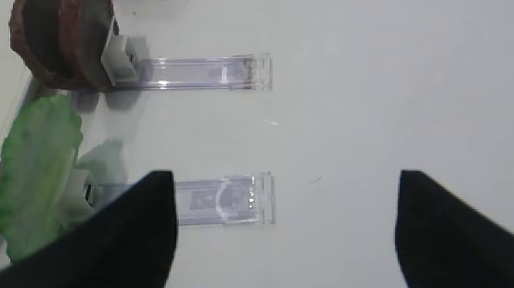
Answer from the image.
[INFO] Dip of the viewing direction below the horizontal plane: 58°
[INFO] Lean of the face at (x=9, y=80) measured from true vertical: 89°
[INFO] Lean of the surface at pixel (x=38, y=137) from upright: 1°
